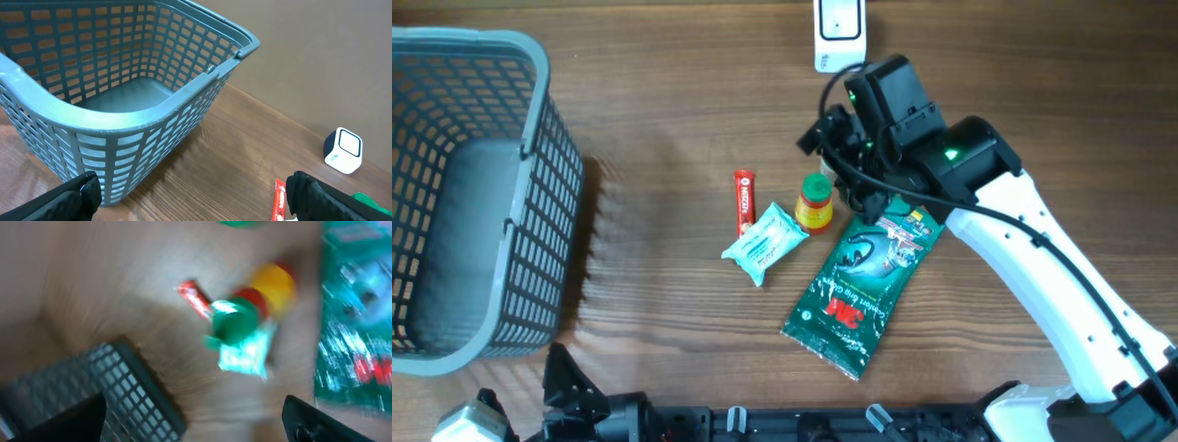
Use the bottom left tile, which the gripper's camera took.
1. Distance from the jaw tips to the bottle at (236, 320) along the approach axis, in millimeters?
About 105 millimeters.
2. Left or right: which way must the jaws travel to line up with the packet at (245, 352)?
Right.
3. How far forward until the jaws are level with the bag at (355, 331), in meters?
About 0.139 meters.
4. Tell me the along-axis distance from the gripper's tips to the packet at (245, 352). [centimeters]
About 18.7 centimeters.
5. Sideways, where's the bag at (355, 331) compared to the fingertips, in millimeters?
Right: 189 millimeters.
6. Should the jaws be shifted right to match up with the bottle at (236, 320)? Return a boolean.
True
